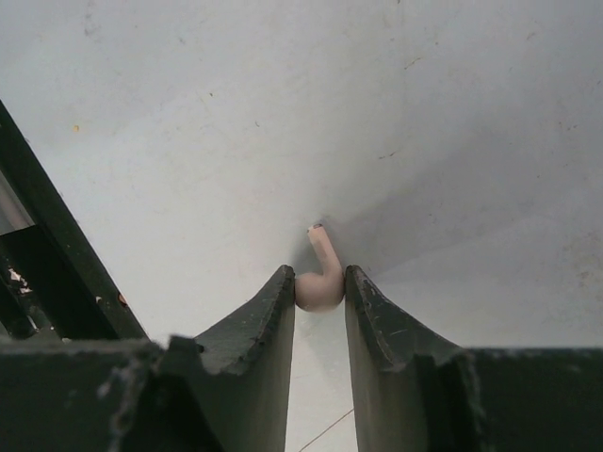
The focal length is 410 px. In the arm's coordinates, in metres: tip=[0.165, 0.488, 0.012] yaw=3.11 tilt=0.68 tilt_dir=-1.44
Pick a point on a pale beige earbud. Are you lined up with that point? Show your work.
Pale beige earbud: pixel (318, 287)
Spot straight below the gripper: (318, 275)
Gap right in the image ≈ 0.001 m
Gap up in the image ≈ -0.002 m
Image right, in the arm's axes = (cos(yaw), sin(yaw)) = (cos(3.11), sin(3.11)) = (-1.000, 0.032)
Image up, in the arm's axes = (-sin(yaw), cos(yaw)) = (-0.032, -1.000)
Move = gap right × image right + gap up × image up = 0.001 × (-1.000, 0.032) + (-0.002) × (-0.032, -1.000) = (-0.001, 0.002) m
Target = tip + move = (0.165, 0.488) + (-0.001, 0.002) = (0.164, 0.490) m
Distance to move = √((-0.001)² + 0.002²) = 0.002 m
Lined up (within 0.02 m)? 0.002 < 0.02, so yes
